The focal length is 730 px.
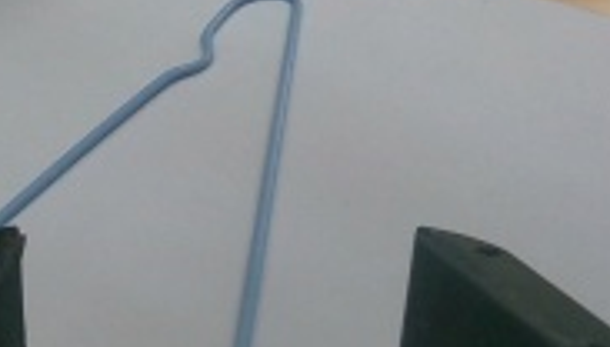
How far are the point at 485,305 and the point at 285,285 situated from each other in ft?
0.50

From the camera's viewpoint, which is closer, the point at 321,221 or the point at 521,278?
the point at 521,278

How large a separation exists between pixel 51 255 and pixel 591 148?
20.5cm

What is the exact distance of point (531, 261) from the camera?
256 millimetres

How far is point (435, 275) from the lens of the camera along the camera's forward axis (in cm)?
9.7

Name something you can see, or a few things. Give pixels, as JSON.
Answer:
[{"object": "single blue hanger", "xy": [251, 281]}]

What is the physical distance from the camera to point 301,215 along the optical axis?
26.1cm

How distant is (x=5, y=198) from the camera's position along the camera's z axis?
0.825ft

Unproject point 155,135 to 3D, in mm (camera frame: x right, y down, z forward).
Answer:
(-60, -15, 286)

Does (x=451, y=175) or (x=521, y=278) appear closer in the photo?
(x=521, y=278)

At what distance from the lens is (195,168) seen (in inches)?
10.78

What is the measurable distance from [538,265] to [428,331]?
167 millimetres

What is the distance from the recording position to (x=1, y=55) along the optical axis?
1.043 ft

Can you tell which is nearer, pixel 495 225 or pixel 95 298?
pixel 95 298

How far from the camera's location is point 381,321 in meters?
0.23

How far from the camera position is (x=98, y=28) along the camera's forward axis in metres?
0.34

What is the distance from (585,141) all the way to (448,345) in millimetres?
231

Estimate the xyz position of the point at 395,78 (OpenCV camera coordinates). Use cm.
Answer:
(3.6, -3.9, 32.7)
